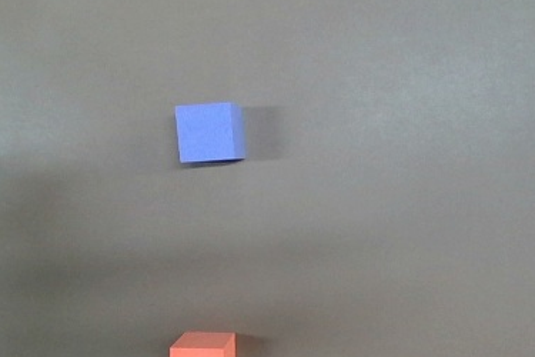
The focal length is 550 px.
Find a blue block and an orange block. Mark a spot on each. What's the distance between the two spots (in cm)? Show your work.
Blue block: at (211, 127), depth ≈ 58.1 cm
Orange block: at (201, 356), depth ≈ 61.8 cm
Offset in the image plane ≈ 25.0 cm
Depth offset = 61.8 - 58.1 = 3.7 cm
Straight-line distance = √(offset in the image plane² + depth offset²) = √(25.0² + 3.7²) = 25.3 cm
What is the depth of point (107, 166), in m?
0.655
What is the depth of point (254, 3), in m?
0.617
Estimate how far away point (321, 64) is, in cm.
62.2
